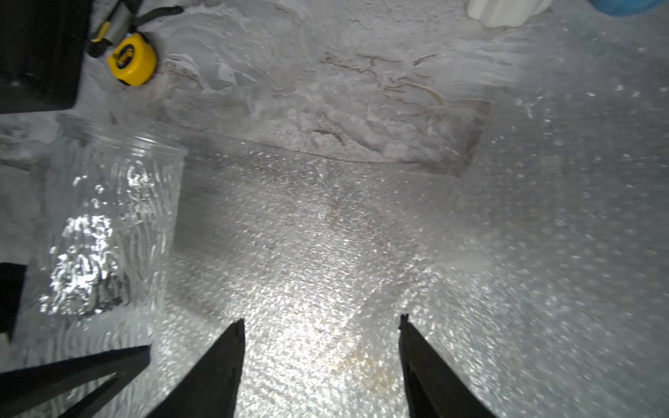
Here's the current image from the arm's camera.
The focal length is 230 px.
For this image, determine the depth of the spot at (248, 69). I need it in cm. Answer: 29.4 cm from the camera.
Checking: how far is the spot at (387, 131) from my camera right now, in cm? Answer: I'd estimate 24.4 cm.
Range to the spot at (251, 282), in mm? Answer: I'd estimate 258 mm.
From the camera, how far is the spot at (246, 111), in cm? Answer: I'd say 28.7 cm.
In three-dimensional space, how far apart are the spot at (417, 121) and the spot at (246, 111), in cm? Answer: Looks like 19.9 cm.
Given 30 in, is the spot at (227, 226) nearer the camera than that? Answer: Yes
